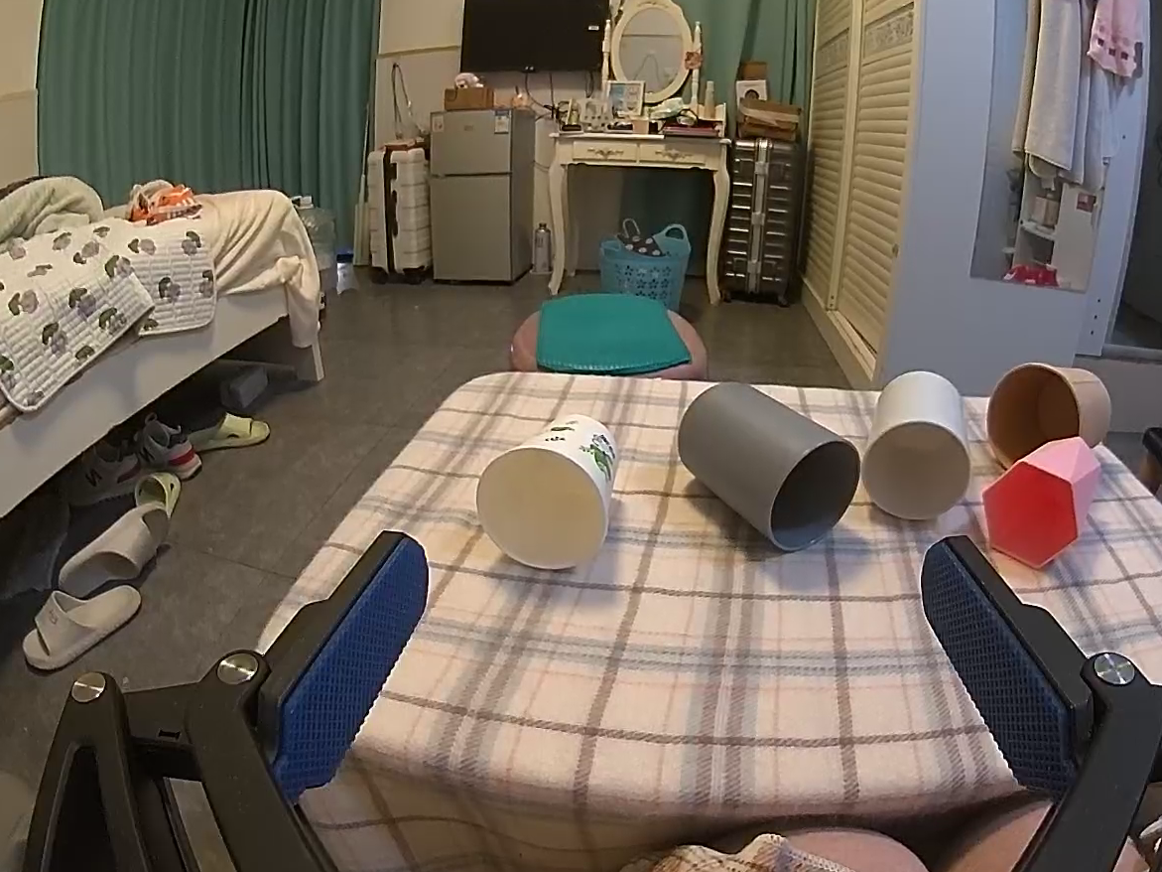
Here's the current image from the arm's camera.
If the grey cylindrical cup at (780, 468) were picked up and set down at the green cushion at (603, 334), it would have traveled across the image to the left.
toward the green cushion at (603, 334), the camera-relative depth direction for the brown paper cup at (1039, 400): farther
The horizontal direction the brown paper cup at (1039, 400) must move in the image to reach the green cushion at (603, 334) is left.
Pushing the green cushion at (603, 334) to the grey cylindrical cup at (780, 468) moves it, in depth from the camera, closer
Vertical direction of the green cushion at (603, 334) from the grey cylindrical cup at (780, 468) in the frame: up
